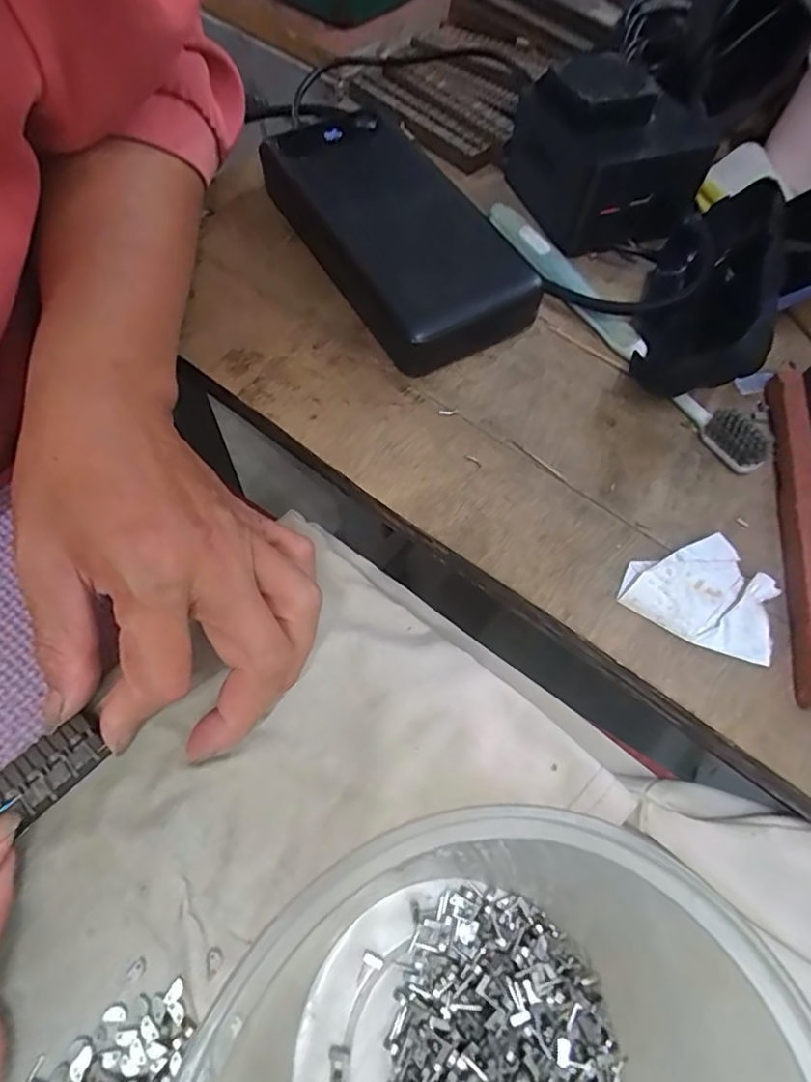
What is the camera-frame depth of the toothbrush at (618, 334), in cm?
26.2
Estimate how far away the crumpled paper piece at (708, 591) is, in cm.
20.7
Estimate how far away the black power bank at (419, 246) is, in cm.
27.5
